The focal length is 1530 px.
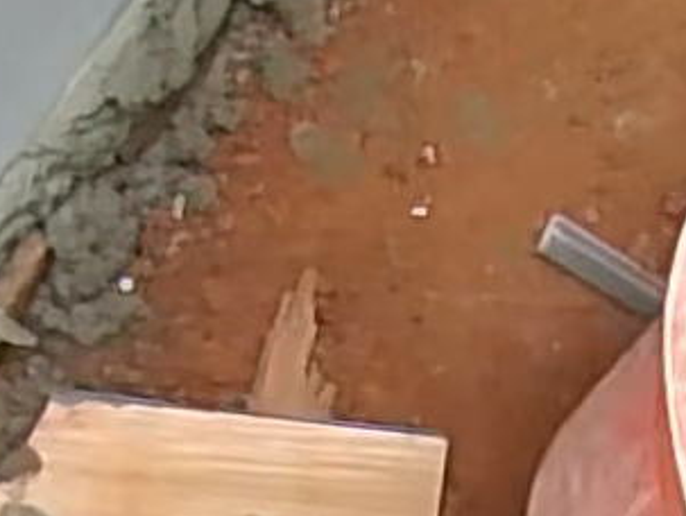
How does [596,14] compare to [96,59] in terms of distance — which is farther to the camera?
[596,14]

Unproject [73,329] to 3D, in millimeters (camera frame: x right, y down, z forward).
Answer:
(-135, 35, 793)

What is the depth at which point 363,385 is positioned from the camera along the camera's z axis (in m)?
0.802

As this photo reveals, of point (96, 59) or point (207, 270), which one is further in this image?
point (207, 270)

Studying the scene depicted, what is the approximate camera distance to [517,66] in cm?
79.7

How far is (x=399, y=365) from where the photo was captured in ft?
2.610

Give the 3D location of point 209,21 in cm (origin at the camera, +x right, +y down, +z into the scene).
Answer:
(-6.5, -11.5, 75.0)

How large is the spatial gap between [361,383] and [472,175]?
0.402 feet

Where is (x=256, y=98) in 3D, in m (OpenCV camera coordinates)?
(-0.043, -0.081, 0.782)

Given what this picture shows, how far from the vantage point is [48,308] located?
0.792m

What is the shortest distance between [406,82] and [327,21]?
5.2 centimetres

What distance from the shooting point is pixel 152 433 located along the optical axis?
0.793 metres

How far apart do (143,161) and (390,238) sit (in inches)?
5.19

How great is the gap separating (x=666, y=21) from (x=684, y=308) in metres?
0.316

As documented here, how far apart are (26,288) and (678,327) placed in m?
0.375

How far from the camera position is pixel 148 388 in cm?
81.6

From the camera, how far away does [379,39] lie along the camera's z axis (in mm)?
792

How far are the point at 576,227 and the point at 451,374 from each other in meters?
0.100

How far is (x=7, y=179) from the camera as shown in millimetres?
722

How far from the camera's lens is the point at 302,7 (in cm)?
78.2
